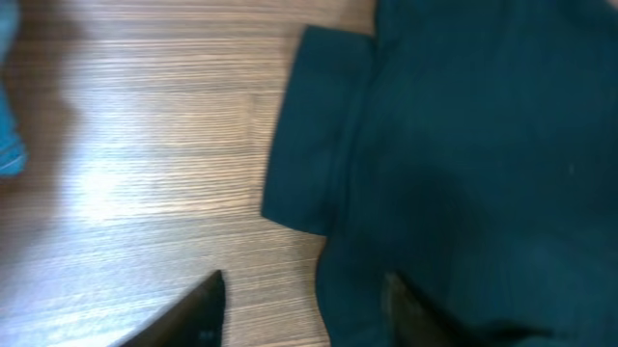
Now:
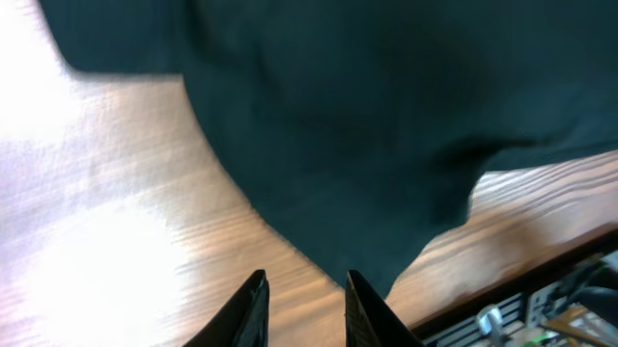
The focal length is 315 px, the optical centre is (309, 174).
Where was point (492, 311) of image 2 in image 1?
out of view
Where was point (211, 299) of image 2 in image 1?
out of view
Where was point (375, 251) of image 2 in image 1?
out of view
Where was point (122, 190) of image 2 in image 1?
hidden
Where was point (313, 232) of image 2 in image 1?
out of view
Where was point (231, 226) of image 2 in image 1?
out of view
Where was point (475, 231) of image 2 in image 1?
out of view
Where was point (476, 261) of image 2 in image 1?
out of view
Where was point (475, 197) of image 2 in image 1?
out of view
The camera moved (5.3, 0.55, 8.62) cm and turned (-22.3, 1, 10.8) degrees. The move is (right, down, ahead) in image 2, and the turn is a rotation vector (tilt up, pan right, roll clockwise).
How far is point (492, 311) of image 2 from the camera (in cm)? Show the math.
Match in image 1: out of view, so can't triangulate
Depth by eye ≈ 36.7 cm
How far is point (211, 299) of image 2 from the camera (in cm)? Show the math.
Match in image 1: out of view, so can't triangulate
Depth by eye ≈ 25.9 cm
